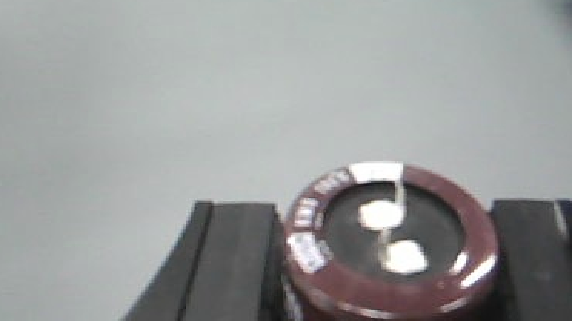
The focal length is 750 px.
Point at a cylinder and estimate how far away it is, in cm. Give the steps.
Pixel: (391, 251)
Endpoints: (284, 301), (481, 306)
Span in pixels = √((481 - 284)² + (306 - 301)²) = 197 px
True span ≈ 2.9 cm
Distance from the camera = focal length · true span / span in pixels = 750 · 2.9 / 197 = 11.0 cm
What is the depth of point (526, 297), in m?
0.108
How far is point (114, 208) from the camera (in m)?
1.453
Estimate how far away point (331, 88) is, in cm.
168.4
